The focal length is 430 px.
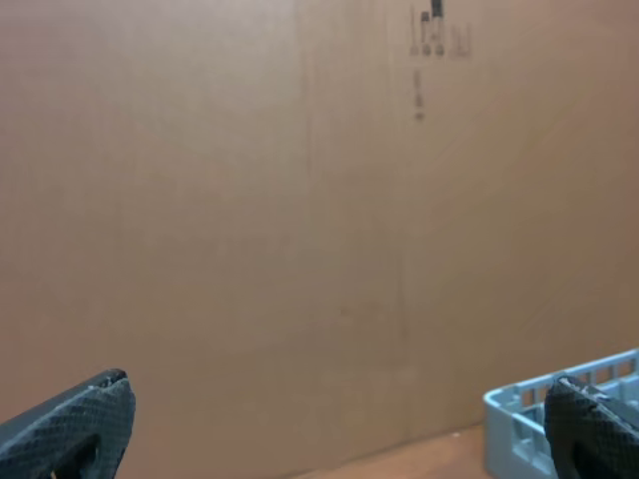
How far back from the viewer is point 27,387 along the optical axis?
55.3 centimetres

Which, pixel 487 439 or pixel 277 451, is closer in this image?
pixel 487 439

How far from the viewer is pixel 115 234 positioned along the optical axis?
0.563m

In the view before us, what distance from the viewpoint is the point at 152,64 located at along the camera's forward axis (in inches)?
22.01

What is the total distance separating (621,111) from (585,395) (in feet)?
3.028

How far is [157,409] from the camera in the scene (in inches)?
23.24

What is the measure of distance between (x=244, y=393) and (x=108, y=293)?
22.8 cm

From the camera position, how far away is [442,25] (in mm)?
669

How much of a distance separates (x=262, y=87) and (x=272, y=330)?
341 mm

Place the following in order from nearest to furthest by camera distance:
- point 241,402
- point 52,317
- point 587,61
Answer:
point 52,317, point 241,402, point 587,61

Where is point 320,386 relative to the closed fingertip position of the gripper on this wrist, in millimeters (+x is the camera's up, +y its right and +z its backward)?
(-187, -3, -556)

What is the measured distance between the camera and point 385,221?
0.662 metres

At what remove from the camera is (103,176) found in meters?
0.555

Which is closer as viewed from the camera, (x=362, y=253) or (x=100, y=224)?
(x=100, y=224)

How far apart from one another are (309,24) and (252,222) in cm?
29.1

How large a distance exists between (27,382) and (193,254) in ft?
0.832

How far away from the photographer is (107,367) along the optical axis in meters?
0.571

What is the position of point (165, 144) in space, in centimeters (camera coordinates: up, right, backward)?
(12.3, -19.8, -57.0)

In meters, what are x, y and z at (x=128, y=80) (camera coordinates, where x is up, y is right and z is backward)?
(0.200, -0.239, -0.553)

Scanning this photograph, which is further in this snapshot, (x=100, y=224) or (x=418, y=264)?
(x=418, y=264)

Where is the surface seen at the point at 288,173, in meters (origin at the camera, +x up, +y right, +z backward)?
(0.093, -0.043, -0.615)

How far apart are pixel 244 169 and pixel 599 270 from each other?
0.688 m

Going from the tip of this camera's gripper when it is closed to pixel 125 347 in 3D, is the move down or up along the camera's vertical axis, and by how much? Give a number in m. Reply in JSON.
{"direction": "down", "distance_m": 0.107}

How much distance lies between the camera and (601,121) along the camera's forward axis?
0.775 m

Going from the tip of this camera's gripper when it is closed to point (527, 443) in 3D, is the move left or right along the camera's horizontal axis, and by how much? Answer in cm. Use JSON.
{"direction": "right", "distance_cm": 25.6}

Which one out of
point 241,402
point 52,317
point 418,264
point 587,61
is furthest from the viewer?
point 587,61

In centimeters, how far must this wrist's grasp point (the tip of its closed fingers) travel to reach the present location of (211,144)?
53.6
